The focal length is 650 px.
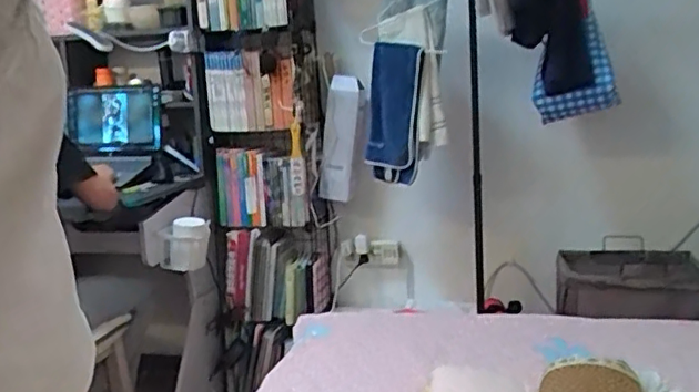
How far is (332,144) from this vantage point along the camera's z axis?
6.351 ft

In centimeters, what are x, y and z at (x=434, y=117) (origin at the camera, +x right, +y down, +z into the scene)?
(21.7, -20.0, 166.3)

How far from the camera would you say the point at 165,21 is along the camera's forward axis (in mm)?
1892

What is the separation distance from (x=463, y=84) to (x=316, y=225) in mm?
651

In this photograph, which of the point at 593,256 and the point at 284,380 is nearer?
the point at 284,380

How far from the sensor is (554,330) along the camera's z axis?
4.946 ft

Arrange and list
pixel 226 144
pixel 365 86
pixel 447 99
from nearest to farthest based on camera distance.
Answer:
pixel 447 99 < pixel 365 86 < pixel 226 144

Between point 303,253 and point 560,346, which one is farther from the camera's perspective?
point 303,253

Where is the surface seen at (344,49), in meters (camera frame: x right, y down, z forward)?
(-0.014, -0.417, 1.843)

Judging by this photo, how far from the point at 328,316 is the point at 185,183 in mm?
656

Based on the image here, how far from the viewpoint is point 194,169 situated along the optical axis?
1.981 m

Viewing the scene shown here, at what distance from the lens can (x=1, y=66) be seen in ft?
0.741

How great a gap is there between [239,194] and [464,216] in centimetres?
69.2

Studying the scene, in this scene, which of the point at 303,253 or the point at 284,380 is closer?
the point at 284,380

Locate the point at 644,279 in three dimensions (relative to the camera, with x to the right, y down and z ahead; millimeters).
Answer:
(706, 201, 1558)

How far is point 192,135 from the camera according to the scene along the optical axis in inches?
77.64

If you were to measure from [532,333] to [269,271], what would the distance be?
0.862m

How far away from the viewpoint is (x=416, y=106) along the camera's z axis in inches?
64.61

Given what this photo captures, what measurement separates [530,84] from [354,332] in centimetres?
73.7

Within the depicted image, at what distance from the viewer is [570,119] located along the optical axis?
5.175 ft

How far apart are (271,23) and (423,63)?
1.590 feet

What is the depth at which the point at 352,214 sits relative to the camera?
2.018m

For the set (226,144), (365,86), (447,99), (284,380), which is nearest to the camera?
(284,380)
